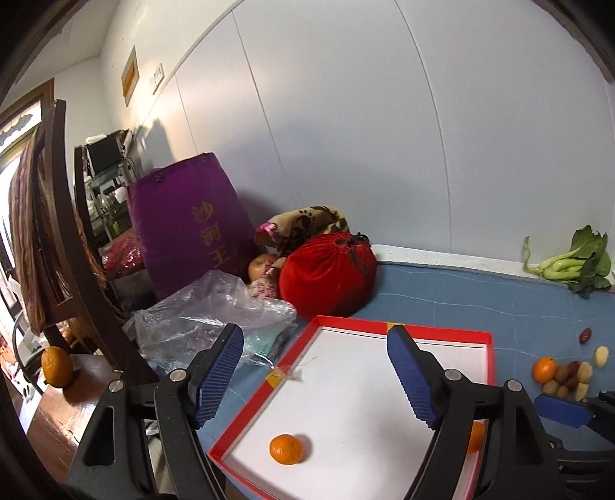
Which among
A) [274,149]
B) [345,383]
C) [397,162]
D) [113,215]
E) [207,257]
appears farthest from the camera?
[113,215]

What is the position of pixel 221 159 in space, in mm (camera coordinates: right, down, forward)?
(-290, -334, 658)

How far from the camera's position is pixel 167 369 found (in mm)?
307

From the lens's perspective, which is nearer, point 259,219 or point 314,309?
point 314,309

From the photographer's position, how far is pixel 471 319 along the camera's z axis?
10.92 inches

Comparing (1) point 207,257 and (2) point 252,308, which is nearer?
(2) point 252,308

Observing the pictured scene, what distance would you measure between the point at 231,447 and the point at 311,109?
58.4 cm

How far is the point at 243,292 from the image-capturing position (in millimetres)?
399

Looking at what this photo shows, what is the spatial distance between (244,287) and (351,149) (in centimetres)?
33.5

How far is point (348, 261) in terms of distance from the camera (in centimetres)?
35.7

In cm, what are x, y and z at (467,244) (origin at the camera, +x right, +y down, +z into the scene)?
(29.8, -4.0, 38.6)

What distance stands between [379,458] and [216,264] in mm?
428

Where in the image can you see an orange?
(57, 366)

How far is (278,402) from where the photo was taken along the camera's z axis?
0.841 ft

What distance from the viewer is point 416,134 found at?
0.336m

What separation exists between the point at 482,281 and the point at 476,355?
0.152 m

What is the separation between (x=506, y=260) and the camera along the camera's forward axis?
340 millimetres

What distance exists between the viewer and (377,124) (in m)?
0.367
